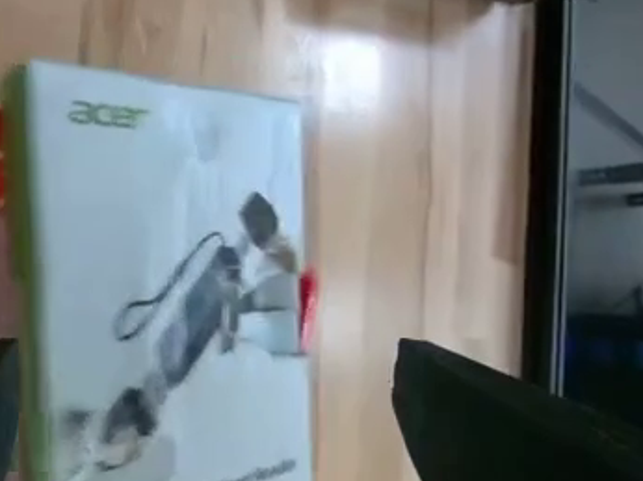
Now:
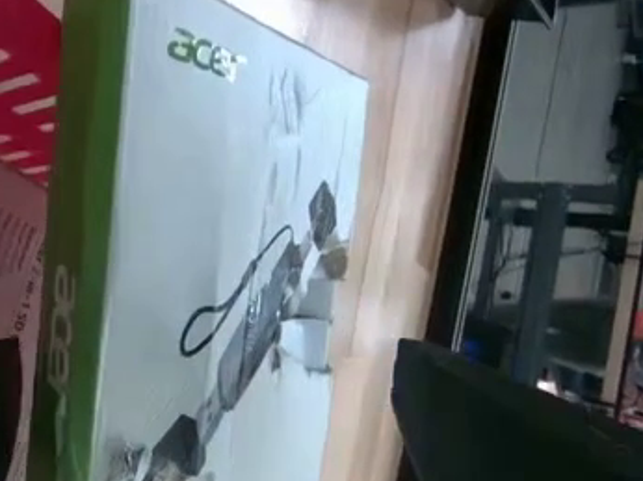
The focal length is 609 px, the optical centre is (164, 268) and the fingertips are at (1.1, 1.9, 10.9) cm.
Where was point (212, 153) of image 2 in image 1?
[124, 186]
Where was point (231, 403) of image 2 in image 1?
[177, 378]
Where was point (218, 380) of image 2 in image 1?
[159, 358]
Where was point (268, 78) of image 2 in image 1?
[175, 122]
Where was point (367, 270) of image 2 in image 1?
[427, 269]
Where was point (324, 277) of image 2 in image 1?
[281, 273]
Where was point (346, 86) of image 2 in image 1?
[272, 112]
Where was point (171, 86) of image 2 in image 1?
[76, 143]
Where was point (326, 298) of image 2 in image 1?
[287, 291]
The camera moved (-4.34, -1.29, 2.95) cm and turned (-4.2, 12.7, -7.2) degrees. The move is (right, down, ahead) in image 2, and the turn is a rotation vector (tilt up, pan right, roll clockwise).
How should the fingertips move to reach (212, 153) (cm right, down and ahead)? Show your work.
Match in image 1: (124, 186)
Lens distortion: small
Without the rotation = (124, 186) rotated by (4.2, -12.7, 7.2) degrees = (-3, 122)
Shift in x = -3 - 212 = -215 px
Pixels from centre = -3 - 164 = -167 px
Depth = (focal length × move right - pixels from centre × move ahead) / shift = (609 × (-4.34) - (-167) × 2.95) / (-215) = (-2643.06 - (-492.65)) / (-215) = -2150.41 / (-215) = 10.0 cm
Right of the camera = (x - centre x) × depth / focal length = (212 - 164) × 10.0 / 609 = 0.8 cm
Down from the camera = (y - centre y) × depth / focal length = (153 - 268) × 10.0 / 609 = -1.9 cm
Offset = (right, down, depth) - fingertips = (0.8, -1.9, 10.0) - (1.1, 1.9, 10.9) = (-0.3, -3.8, -0.9) cm
Between the fingers? no
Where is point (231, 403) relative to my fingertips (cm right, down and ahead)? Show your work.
Match in image 1: (177, 378)
Lens distortion: small
Without the rotation = (177, 378) rotated by (4.2, -12.7, 7.2) degrees = (30, 326)
Shift in x = 30 - 231 = -201 px
Pixels from centre = 30 - 164 = -134 px
Depth = (focal length × move right - pixels from centre × move ahead) / shift = (609 × (-4.34) - (-134) × 2.95) / (-201) = (-2643.06 - (-395.3)) / (-201) = -2247.76 / (-201) = 11.2 cm
Right of the camera = (x - centre x) × depth / focal length = (231 - 164) × 11.2 / 609 = 1.2 cm
Down from the camera = (y - centre y) × depth / focal length = (403 - 268) × 11.2 / 609 = 2.5 cm
Offset = (right, down, depth) - fingertips = (1.2, 2.5, 11.2) - (1.1, 1.9, 10.9) = (0.1, 0.6, 0.3) cm
Between the fingers? yes
